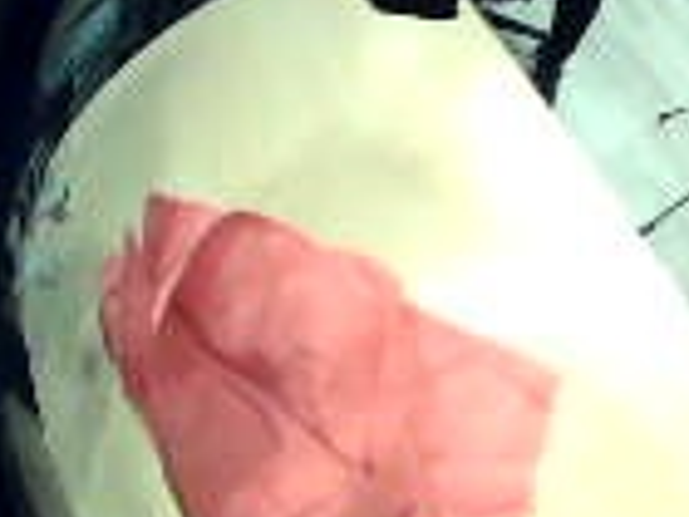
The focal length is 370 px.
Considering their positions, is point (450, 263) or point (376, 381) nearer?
point (376, 381)

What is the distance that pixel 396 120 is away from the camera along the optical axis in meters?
0.404

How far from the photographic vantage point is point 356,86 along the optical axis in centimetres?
42.6

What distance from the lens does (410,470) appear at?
27.5cm

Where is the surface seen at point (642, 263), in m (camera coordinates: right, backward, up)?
(0.296, -0.307, 0.001)

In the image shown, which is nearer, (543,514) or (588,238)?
(543,514)

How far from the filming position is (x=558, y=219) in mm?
341

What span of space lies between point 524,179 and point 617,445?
29.0 cm

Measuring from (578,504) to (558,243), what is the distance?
0.259 meters

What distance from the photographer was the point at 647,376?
26.9cm

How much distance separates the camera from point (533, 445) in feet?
0.863

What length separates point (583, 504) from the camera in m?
0.252

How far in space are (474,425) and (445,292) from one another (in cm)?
11.8

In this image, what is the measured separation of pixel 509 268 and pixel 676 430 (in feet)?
0.816

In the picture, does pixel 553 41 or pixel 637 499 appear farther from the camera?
pixel 553 41

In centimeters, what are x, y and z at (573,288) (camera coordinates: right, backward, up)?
(20.8, -31.6, -2.7)

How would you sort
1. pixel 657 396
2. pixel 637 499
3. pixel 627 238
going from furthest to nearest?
pixel 627 238
pixel 657 396
pixel 637 499

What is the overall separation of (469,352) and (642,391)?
0.182m

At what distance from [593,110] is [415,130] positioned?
1.201m

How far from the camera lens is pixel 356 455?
277mm

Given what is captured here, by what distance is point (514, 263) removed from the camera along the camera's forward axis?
0.334 m

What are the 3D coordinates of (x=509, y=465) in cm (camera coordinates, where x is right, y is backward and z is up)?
(10.8, -25.9, -16.4)

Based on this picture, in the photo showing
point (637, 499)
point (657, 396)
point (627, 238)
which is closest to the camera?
point (637, 499)
